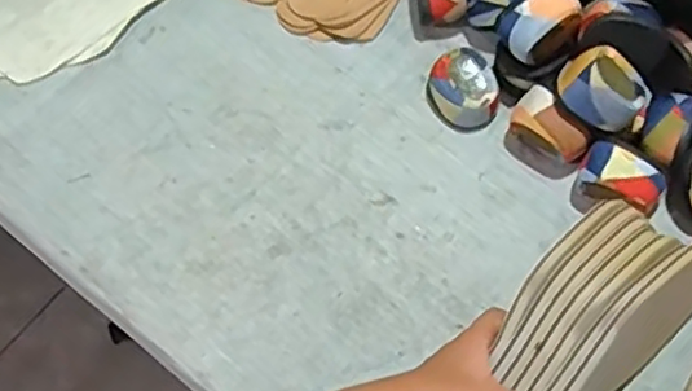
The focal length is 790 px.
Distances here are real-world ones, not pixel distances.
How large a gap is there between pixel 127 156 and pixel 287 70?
5.97 inches

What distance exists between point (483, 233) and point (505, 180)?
0.162 ft

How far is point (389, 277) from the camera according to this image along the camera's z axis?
0.60 m

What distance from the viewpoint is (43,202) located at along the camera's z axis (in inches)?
24.68

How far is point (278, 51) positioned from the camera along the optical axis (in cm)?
68.3

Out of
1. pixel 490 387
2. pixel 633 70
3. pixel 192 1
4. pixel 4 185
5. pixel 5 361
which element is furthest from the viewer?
pixel 5 361

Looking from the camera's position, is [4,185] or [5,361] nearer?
[4,185]

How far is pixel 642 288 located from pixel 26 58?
530 mm

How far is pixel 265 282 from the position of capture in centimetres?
59.8

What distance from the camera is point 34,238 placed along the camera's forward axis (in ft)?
2.02

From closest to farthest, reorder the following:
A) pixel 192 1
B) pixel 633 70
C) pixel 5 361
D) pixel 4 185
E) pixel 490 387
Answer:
pixel 490 387, pixel 633 70, pixel 4 185, pixel 192 1, pixel 5 361

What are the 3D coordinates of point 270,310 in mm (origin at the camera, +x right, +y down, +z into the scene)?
(-56, 86, 588)

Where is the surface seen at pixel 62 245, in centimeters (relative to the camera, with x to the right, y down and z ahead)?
(-21.9, 3.9, 61.4)

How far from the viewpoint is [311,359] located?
57.2 cm

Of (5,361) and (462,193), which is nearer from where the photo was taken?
(462,193)

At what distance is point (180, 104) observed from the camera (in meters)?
0.66

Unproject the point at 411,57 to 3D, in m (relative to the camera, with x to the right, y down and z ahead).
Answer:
(0.057, -0.118, 0.675)

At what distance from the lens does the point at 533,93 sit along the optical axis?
0.60 meters

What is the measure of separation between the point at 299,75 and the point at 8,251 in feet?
3.12

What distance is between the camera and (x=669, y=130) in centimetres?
57.7

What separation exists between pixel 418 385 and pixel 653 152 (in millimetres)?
261

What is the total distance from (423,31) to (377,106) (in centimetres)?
8.5
